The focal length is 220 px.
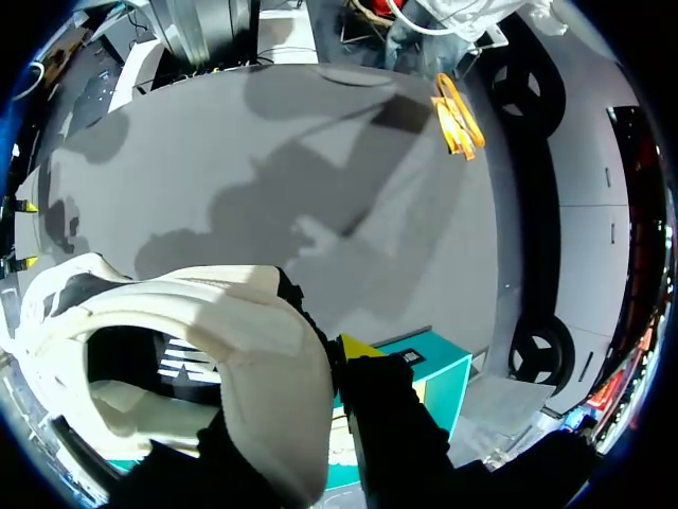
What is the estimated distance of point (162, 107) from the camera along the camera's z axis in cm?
29.4

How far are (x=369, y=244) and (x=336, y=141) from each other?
204 mm

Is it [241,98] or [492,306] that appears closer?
[241,98]

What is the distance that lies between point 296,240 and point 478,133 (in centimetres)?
55.9

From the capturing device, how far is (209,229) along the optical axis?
0.346 metres

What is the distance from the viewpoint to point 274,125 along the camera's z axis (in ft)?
1.173

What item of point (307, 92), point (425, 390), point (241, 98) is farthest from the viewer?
point (425, 390)

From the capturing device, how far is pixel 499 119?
1525 mm

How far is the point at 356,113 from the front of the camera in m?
0.390

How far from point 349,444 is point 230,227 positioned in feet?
1.653

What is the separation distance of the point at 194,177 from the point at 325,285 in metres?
0.310

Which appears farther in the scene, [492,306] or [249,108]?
[492,306]

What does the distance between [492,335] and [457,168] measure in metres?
0.513

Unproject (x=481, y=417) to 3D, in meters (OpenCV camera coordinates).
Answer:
(0.349, 0.380, 0.319)

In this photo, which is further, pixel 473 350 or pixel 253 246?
pixel 473 350

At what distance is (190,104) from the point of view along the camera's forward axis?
31.1 centimetres

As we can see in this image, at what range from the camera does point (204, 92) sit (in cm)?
31.5

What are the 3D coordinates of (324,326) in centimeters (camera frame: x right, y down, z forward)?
(-1.0, 13.7, 40.3)

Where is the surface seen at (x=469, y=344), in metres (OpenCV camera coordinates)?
(0.394, 0.258, 0.505)

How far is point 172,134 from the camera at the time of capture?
1.016 feet

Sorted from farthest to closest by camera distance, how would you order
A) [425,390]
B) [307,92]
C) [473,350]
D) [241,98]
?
[473,350] > [425,390] > [307,92] > [241,98]

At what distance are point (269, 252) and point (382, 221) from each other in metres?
0.216

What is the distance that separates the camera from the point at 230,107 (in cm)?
33.3
